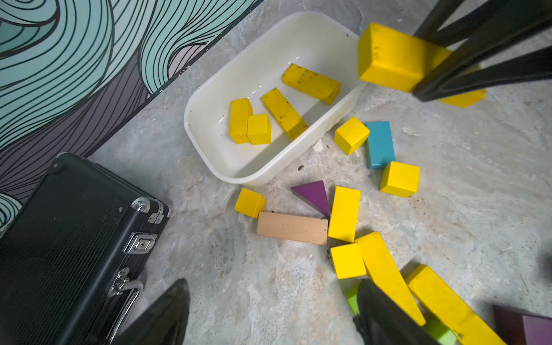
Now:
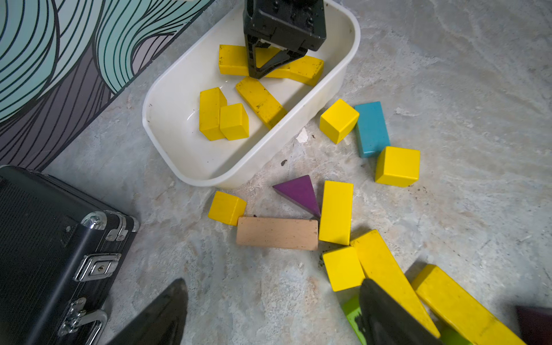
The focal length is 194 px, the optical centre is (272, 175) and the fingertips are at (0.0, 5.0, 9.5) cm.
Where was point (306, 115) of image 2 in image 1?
[322, 129]
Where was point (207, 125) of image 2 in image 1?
[236, 130]
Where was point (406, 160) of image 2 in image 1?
[407, 174]
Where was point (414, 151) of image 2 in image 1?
[415, 167]
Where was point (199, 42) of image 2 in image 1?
[235, 59]
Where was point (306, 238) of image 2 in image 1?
[316, 233]
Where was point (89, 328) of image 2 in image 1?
[128, 294]
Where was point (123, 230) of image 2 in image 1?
[161, 214]
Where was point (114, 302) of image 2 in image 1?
[148, 275]
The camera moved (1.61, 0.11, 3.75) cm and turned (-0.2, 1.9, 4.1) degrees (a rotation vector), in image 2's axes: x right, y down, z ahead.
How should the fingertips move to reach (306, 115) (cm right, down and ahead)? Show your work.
In image 1: (322, 129)
Lens distortion: small
Corrected for the turn = (322, 129) rotated by (0.2, -1.9, -4.1) degrees = (312, 125)
Disparity in y = 125 - 115 = 10 px
Pixels from centre = 125 - 175 = -50 px
Depth = (focal length * move down - pixels from centre * move ahead) / disparity = (194 * 0.11 - (-50) * 3.75) / 10 = (21.34 - (-187.5)) / 10 = 208.84 / 10 = 20.9 cm
Right of the camera: about 3.6 cm
Down from the camera: about -6.1 cm
Offset = (right, down, depth) - fingertips = (3.6, -6.1, 20.9) - (0.0, 5.0, 9.5) = (3.6, -11.1, 11.4) cm
Between the fingers? no
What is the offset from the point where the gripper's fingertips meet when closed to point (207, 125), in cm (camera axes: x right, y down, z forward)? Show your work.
In image 1: (236, 130)
Lens distortion: small
Corrected for the turn = (236, 130) rotated by (0.2, -1.9, -4.1) degrees = (226, 132)
Disparity in x = 226 - 207 = 19 px
Pixels from centre = 226 - 272 = -46 px
Depth = (focal length * move right - pixels from centre * move ahead) / disparity = (194 * 1.61 - (-46) * 3.75) / 19 = (312.34 - (-172.5)) / 19 = 484.84 / 19 = 25.5 cm
Right of the camera: about -8.6 cm
Down from the camera: about -6.2 cm
Offset = (right, down, depth) - fingertips = (-8.6, -6.2, 25.5) - (0.0, 5.0, 9.5) = (-8.6, -11.2, 16.0) cm
Between the fingers? no
